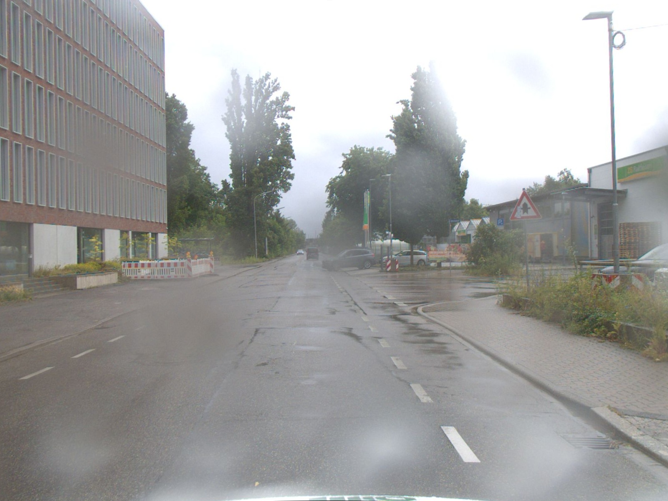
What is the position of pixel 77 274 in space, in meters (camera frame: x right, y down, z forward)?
(-13.75, 1.21, 36.02)

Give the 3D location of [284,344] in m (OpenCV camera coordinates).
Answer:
(-0.84, 1.54, 11.63)

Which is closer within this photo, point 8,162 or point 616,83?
point 616,83

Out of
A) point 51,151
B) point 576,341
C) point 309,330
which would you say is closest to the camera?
point 576,341

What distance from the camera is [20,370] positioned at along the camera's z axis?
412 inches

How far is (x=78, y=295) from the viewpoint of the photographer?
1205 inches

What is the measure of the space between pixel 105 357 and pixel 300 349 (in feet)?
10.8

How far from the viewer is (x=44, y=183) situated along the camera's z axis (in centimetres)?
3745

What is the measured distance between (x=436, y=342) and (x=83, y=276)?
28.9 m

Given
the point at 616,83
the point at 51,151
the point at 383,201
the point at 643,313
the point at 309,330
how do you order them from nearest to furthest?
the point at 643,313 < the point at 309,330 < the point at 616,83 < the point at 51,151 < the point at 383,201

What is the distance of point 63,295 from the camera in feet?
97.0

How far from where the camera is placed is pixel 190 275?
1535 inches

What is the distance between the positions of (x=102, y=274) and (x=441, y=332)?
96.8ft

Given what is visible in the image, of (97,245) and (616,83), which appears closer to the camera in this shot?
(616,83)

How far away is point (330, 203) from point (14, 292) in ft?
172

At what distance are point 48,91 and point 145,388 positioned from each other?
34.8m

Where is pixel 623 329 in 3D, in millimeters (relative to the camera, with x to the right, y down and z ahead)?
(4434, 1151, 10389)

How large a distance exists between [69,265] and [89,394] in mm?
35419

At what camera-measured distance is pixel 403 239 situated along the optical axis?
197ft

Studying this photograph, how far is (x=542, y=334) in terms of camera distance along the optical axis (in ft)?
40.2

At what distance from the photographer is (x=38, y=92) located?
36.8 m

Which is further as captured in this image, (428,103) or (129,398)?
(428,103)

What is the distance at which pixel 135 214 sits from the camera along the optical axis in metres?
53.6
